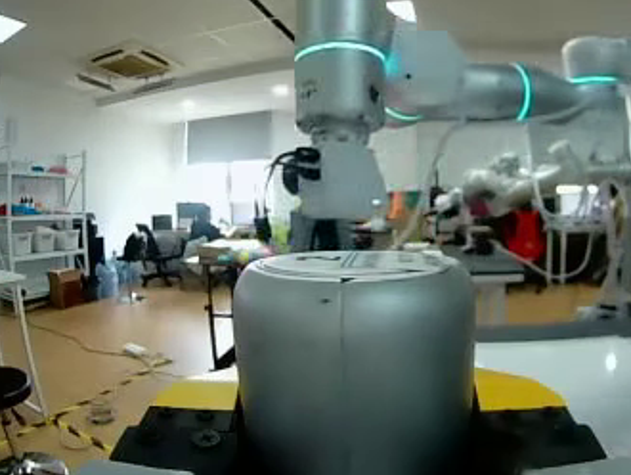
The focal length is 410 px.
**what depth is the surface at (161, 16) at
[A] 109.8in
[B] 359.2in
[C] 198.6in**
A

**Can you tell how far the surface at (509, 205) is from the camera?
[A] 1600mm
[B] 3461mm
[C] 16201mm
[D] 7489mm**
A

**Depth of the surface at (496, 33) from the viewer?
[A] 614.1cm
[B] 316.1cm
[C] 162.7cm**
B

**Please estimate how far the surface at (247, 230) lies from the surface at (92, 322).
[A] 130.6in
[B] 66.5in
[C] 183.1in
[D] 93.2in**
D

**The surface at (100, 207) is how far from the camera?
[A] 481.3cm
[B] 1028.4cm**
A

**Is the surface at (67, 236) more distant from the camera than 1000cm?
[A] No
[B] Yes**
A

